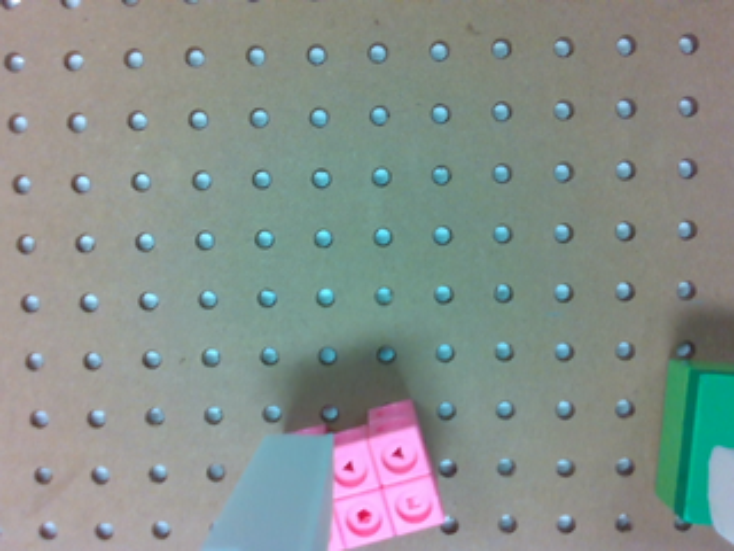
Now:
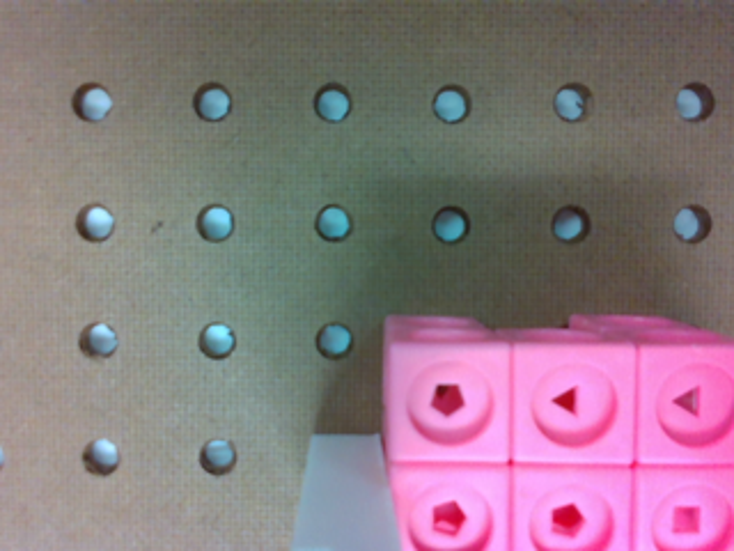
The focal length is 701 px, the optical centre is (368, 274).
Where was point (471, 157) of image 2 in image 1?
[336, 322]
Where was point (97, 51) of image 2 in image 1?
[150, 276]
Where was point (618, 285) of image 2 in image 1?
[410, 383]
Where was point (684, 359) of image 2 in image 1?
[411, 431]
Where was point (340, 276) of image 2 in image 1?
[273, 382]
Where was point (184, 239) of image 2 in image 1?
[195, 366]
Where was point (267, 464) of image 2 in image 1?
[240, 476]
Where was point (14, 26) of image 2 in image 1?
[108, 265]
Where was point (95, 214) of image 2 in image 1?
[151, 355]
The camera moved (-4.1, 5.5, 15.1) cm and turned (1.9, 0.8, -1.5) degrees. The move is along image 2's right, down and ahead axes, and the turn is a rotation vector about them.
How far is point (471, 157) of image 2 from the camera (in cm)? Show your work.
Same point in image 1: (336, 322)
Lens distortion: small
Without the rotation = (336, 322) rotated by (-1.9, -0.8, 1.5) degrees = (325, 344)
Disparity in y = 344 − 157 = 187 px
Pixels from centre = 344 − 274 = 70 px
Depth = (focal length × move down − pixels from centre × move ahead) ÷ disparity = (701 × 5.5 − 70 × 15.1) ÷ 187 = (3855.5 − 1057) ÷ 187 = 2798.5 ÷ 187 = 15.0 cm
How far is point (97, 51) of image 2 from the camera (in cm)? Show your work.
Same point in image 1: (150, 276)
Lens distortion: small
Without the rotation = (150, 276) rotated by (-1.9, -0.8, 1.5) degrees = (139, 293)
Disparity in y = 293 − 51 = 242 px
Pixels from centre = 293 − 274 = 19 px
Depth = (focal length × move down − pixels from centre × move ahead) ÷ disparity = (701 × 5.5 − 19 × 15.1) ÷ 242 = (3855.5 − 286.9) ÷ 242 = 3568.6 ÷ 242 = 14.7 cm
